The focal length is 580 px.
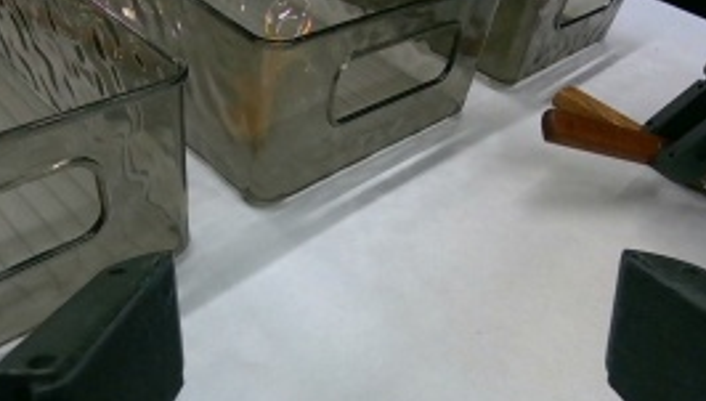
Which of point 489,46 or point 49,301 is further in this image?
point 489,46

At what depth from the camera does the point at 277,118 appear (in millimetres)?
221

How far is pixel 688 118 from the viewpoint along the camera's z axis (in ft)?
0.927

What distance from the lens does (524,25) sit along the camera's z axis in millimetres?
338

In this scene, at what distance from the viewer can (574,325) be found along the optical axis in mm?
225

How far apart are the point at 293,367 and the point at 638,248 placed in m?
0.176

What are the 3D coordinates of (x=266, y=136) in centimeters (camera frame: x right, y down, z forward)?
(-3.3, -2.4, 22.5)

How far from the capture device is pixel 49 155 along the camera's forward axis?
0.154 m

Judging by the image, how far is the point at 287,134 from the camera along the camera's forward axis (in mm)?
230

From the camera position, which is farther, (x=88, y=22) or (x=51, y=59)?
(x=51, y=59)

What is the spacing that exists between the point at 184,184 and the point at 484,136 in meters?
0.179

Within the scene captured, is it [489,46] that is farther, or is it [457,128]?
[489,46]

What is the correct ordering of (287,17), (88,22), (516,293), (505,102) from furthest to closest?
(287,17)
(505,102)
(516,293)
(88,22)

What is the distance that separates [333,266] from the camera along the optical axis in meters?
0.229

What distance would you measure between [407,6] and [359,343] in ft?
0.442

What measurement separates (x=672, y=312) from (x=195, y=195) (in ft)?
0.671

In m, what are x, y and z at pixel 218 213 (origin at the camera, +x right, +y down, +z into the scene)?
(-0.056, 0.006, 0.242)

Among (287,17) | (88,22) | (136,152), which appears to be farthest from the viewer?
(287,17)

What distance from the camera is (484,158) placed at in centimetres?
30.4

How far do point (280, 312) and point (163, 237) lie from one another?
5.0 cm

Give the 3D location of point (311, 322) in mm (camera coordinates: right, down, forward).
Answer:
(-15, 44, 207)

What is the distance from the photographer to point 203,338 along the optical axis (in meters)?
0.195
